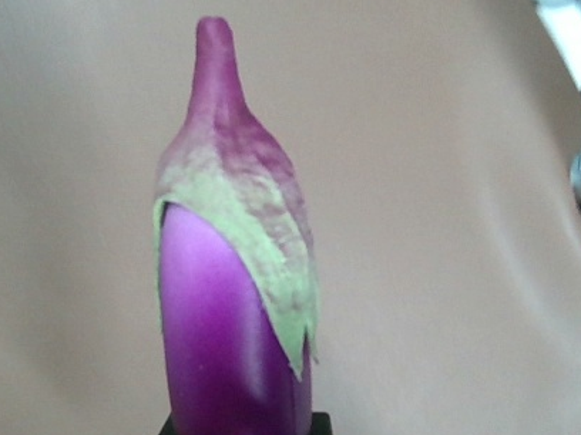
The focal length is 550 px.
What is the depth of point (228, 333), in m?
0.116
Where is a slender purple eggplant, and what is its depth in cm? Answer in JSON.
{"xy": [232, 235], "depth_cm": 11.3}
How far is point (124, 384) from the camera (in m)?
0.401
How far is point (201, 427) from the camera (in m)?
0.123
